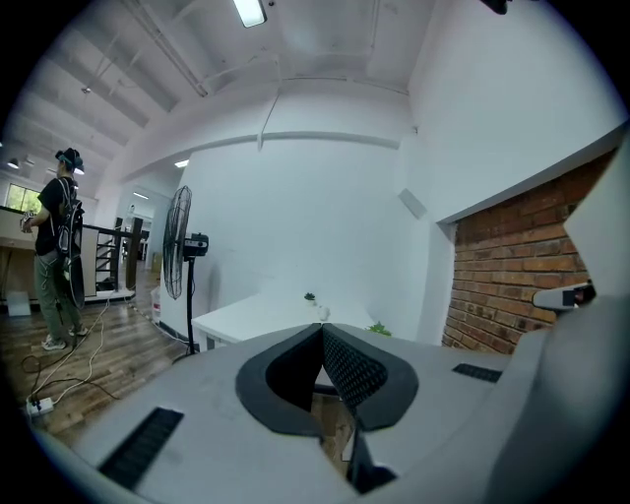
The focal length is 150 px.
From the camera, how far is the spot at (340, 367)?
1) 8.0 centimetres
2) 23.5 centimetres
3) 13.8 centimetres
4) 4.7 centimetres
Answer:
1)
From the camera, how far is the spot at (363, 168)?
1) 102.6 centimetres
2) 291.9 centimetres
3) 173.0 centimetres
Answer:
1)
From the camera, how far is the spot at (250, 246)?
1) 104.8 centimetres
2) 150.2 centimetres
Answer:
1)
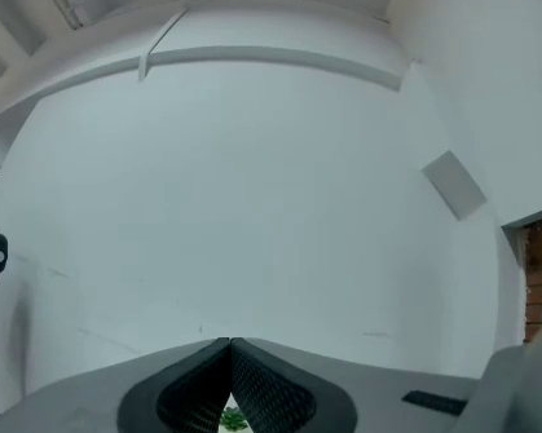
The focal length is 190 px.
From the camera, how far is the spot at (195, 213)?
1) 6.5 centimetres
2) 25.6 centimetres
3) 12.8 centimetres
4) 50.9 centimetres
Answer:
4)
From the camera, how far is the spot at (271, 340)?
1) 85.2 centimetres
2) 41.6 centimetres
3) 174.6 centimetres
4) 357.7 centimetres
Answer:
2)
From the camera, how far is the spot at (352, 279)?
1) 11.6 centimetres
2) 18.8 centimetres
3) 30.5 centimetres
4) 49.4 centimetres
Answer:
4)
